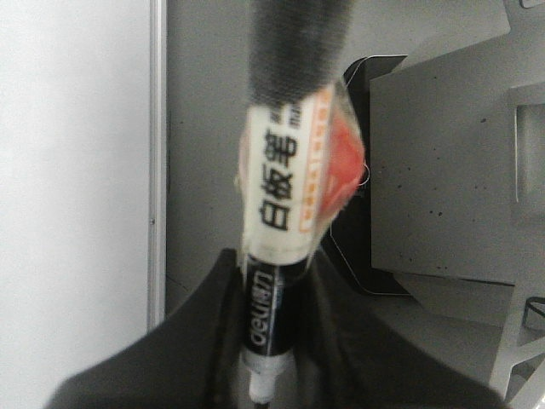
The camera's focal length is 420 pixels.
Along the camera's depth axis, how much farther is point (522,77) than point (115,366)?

42.0 cm

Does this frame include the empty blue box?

nope

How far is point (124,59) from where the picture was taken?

33.7 cm

